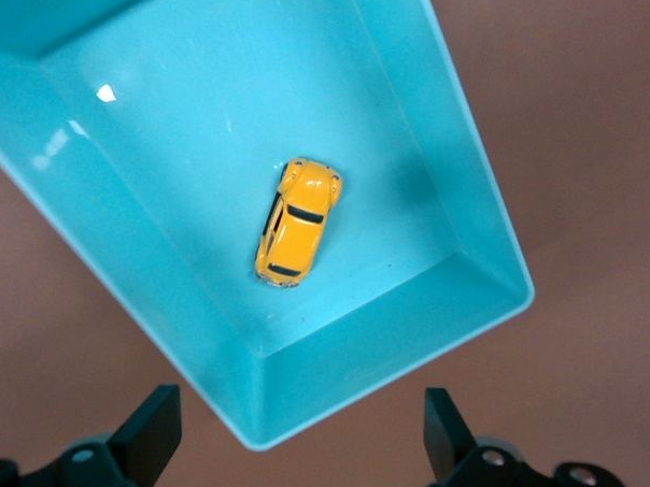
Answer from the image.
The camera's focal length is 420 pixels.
Q1. 40 cm: is the car at pixel x=296, y=221 farther than that from the camera? Write 1 for yes and 0 for no.
A1. 0

Q2. Are the camera and the point at x=534, y=426 separated by more than 100 cm? Write 1 for yes and 0 for no.
A2. 0

Q3. Estimate, in the real 3D scene, the distance from the car at pixel x=296, y=221 to the point at x=283, y=418.
A3. 15.2 cm

